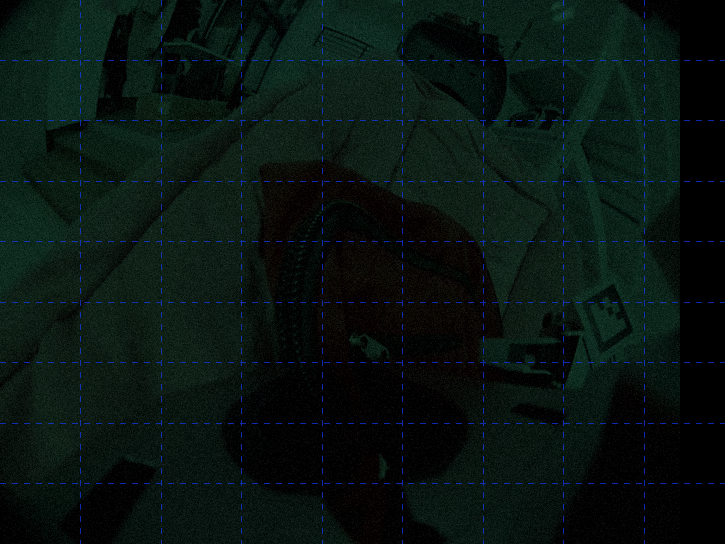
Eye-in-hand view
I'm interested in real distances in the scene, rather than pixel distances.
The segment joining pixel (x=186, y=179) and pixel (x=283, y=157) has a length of 6.3 centimetres.
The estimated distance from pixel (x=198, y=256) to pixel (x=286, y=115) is 12.9 centimetres.
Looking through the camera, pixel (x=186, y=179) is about 7.1 centimetres away.
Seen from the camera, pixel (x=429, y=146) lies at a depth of 25.2 centimetres.
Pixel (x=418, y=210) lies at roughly 13.9 centimetres from the camera.
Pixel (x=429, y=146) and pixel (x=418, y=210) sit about 21.5 centimetres from each other.
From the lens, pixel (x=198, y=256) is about 6.5 centimetres away.
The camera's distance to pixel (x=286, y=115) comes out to 11.4 centimetres.
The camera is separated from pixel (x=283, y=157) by 10.9 centimetres.
